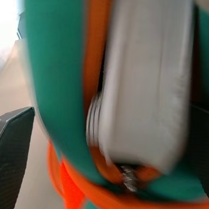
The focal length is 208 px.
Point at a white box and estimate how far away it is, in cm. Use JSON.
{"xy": [144, 74], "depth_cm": 7.1}
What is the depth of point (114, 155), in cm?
8.0
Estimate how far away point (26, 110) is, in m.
0.087
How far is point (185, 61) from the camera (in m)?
0.069
